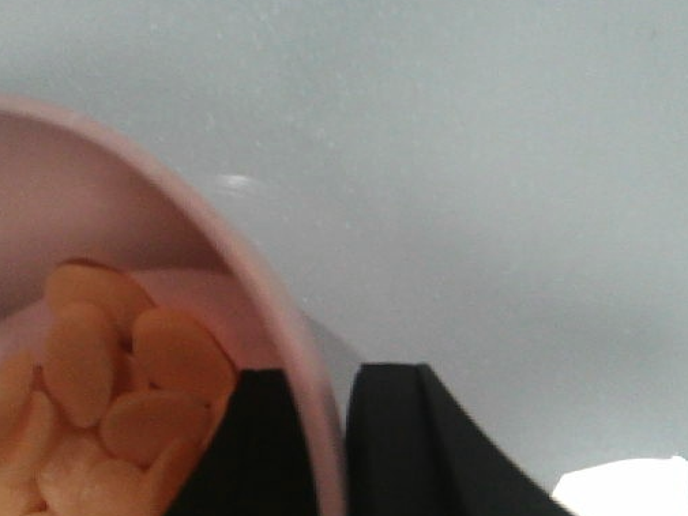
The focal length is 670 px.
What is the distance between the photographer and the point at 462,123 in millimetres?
159

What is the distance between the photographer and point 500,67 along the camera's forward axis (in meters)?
0.157

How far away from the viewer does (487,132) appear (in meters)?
0.158

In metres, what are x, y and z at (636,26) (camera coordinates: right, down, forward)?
(0.066, -0.052, 0.153)

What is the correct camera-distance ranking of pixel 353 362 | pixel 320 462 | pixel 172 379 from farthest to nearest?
pixel 353 362 > pixel 172 379 > pixel 320 462

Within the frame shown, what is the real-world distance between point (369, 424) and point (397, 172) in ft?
0.258

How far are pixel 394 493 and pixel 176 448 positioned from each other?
0.224ft

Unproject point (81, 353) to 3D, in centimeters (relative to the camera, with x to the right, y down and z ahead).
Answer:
(-5.6, 2.0, 14.1)

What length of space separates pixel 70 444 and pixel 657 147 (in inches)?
5.67

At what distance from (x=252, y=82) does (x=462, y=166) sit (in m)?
0.056

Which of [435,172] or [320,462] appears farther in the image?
[435,172]

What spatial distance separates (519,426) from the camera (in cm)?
15.8

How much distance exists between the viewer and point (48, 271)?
0.478 feet

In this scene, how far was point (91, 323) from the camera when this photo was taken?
0.142 m

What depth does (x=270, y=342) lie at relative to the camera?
147 millimetres

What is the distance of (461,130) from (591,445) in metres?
0.078

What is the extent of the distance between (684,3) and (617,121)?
0.096 ft

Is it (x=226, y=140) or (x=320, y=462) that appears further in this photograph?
(x=226, y=140)

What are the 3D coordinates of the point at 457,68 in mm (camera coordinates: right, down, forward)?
(27, -45, 159)

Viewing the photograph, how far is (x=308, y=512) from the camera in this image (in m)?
0.082

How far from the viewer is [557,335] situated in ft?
0.512

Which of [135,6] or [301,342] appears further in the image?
[135,6]

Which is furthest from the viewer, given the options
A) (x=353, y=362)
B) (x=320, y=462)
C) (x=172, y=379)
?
(x=353, y=362)
